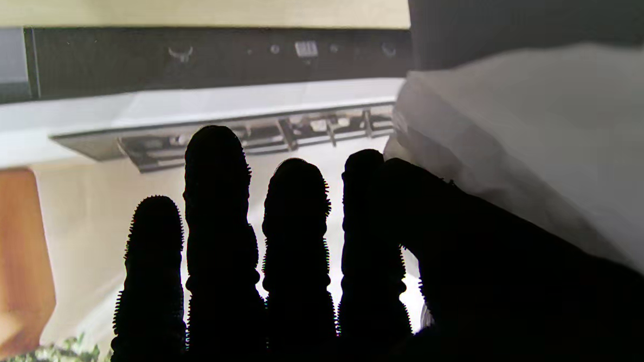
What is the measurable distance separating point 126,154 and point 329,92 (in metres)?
0.228

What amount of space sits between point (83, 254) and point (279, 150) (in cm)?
19.7

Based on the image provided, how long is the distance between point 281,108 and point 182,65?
10.9cm

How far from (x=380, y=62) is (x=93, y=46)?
0.327 m

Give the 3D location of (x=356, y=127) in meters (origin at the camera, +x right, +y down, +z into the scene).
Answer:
(0.042, -0.067, 0.372)

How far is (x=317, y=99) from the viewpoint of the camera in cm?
35.6

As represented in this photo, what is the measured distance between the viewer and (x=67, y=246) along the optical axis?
0.228 metres

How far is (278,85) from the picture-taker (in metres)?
0.337

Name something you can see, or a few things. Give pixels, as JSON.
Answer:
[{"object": "bag", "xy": [541, 125]}]

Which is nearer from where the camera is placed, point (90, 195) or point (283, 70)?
point (90, 195)

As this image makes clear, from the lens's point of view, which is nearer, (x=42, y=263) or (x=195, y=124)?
(x=42, y=263)

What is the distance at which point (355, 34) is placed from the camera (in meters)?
0.398

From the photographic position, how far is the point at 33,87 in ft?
0.811

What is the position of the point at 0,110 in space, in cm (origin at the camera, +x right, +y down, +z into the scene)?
(-27.1, -5.9, 23.4)

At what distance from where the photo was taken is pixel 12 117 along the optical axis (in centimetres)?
23.6

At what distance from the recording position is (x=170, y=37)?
0.988ft

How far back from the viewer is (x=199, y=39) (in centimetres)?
31.2
